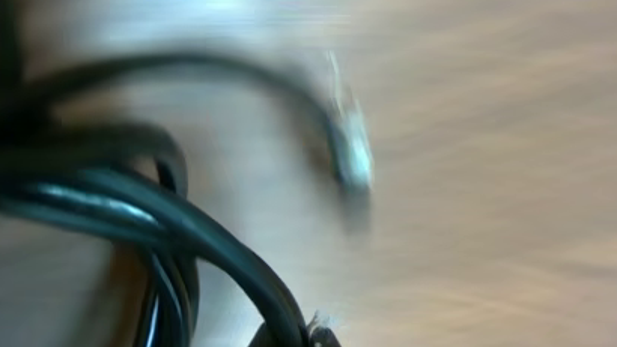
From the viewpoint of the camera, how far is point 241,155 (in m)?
0.11

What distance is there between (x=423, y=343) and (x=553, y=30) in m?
0.11

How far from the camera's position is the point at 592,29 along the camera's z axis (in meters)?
0.14

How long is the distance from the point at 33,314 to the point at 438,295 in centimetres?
11.7

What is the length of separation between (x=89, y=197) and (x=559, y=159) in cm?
14.0

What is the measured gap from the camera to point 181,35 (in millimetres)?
97

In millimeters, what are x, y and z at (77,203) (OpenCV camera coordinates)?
(-44, 6, 92)

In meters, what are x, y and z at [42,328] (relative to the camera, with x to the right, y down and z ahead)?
(-0.060, 0.035, 0.108)

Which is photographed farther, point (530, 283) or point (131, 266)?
point (530, 283)

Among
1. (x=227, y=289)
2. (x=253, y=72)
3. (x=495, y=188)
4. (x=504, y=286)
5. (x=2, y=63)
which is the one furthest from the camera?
(x=504, y=286)

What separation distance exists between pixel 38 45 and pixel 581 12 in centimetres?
13.8

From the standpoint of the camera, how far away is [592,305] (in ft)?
0.67

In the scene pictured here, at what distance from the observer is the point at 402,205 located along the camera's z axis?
13.9 centimetres

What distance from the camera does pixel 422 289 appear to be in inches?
6.12

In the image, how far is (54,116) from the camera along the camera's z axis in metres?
0.09

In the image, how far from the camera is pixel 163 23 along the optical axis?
9.4 cm

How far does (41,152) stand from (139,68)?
0.02m

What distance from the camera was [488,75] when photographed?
0.13 m

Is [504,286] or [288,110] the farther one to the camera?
[504,286]

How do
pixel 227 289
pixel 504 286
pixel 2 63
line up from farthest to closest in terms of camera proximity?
pixel 504 286
pixel 227 289
pixel 2 63

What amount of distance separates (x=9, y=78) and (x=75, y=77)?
0.01 m

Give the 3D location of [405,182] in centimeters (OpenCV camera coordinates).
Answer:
(2.7, 0.3, 13.6)

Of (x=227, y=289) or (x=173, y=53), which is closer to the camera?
(x=173, y=53)
